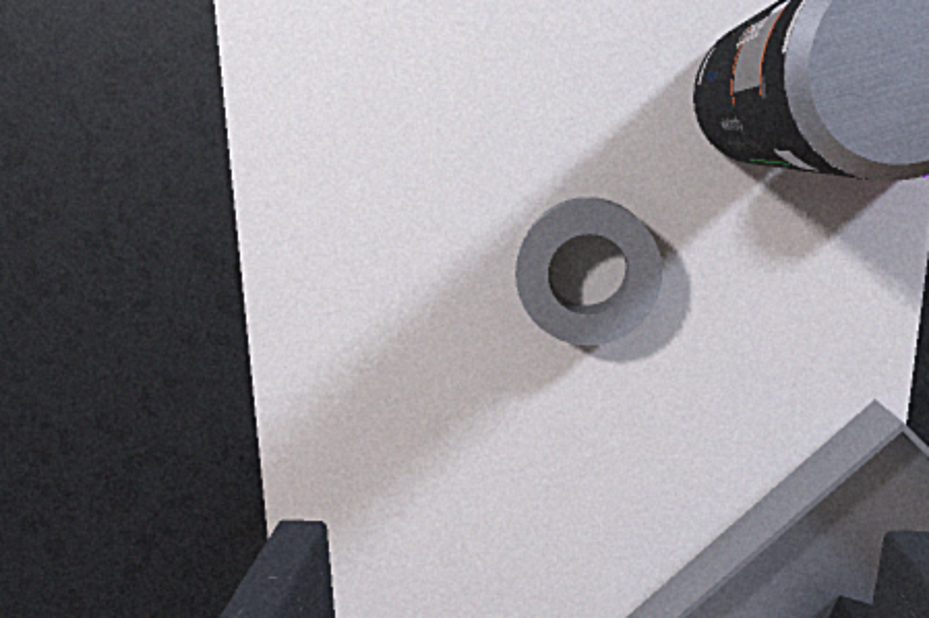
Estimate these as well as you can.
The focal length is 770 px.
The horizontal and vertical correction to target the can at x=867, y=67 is 61mm right and 89mm up.
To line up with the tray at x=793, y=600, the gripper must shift right.
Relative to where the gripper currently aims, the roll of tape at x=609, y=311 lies 13mm right and 0mm up.
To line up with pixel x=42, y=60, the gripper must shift left.
